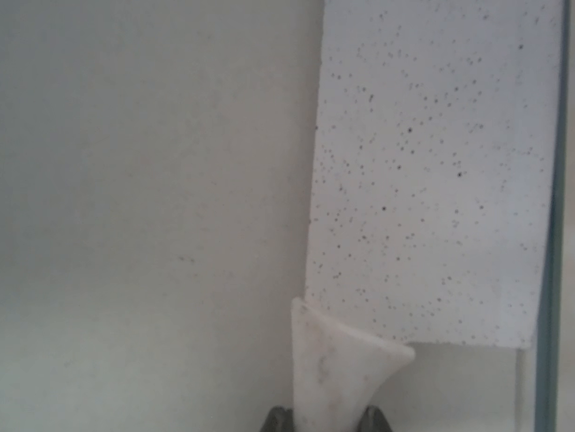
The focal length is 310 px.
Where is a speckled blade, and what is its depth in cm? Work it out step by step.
Location: (440, 53)
Edges: (317, 129), (554, 145)
Span in pixels = √((554 − 317)² + (145 − 129)²) = 238 px
True span ≈ 7.7 cm
Distance from the camera = focal length × true span ÷ span in pixels = 310 × 7.7 ÷ 238 = 10.0 cm
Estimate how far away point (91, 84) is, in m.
0.09
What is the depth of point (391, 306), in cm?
9.1
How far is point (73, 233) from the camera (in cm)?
9.3
